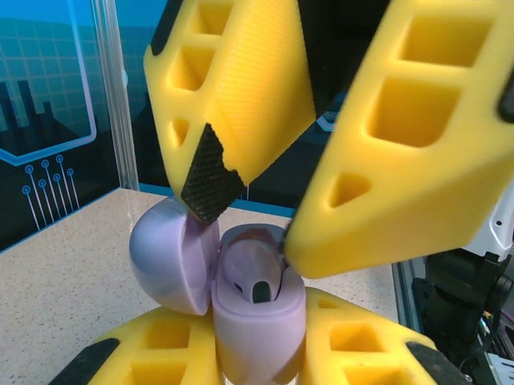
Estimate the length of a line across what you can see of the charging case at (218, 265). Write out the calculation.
True size ~ 4.2 cm
Opposite edges: (158, 202), (302, 352)
Size in the image = sqrt((302 - 158)**2 + (352 - 202)**2) = 208 px
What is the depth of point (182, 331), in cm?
6.8
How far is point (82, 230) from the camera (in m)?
0.664
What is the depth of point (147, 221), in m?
0.063
